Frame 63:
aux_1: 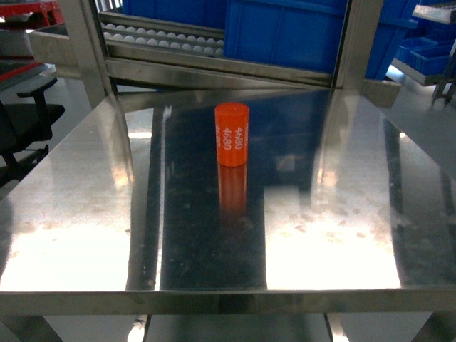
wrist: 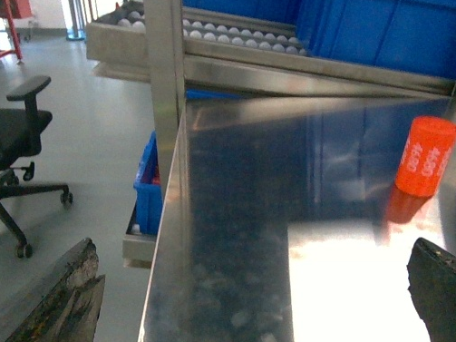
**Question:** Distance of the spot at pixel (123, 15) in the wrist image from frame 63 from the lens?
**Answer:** 39.6 inches

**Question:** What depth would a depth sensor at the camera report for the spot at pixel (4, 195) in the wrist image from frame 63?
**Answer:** 63.6 inches

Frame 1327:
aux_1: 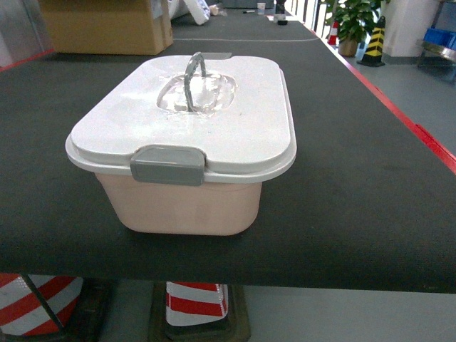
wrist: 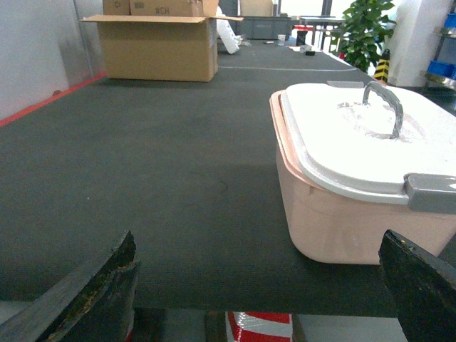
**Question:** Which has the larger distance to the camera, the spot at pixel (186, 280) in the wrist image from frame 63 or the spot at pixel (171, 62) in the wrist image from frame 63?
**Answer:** The spot at pixel (171, 62) in the wrist image from frame 63

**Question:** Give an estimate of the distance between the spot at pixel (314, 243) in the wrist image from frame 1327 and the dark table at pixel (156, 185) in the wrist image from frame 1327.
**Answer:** 12.1 inches

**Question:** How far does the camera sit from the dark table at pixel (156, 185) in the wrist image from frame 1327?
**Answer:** 20.7 inches

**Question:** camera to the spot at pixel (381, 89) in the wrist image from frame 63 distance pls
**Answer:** 30.2 inches

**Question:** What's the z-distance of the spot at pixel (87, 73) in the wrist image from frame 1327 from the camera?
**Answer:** 50.1 inches

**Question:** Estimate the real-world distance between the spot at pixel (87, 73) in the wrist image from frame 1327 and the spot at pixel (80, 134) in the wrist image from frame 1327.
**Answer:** 27.7 inches

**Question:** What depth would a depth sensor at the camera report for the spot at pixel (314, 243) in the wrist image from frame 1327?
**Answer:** 13.4 inches

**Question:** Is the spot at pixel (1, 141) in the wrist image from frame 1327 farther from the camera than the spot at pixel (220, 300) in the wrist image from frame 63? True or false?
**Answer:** True

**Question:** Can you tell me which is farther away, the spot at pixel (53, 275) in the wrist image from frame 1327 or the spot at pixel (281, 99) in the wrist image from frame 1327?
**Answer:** The spot at pixel (281, 99) in the wrist image from frame 1327

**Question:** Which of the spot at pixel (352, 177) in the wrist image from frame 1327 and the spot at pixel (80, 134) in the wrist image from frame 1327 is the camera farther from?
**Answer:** The spot at pixel (80, 134) in the wrist image from frame 1327

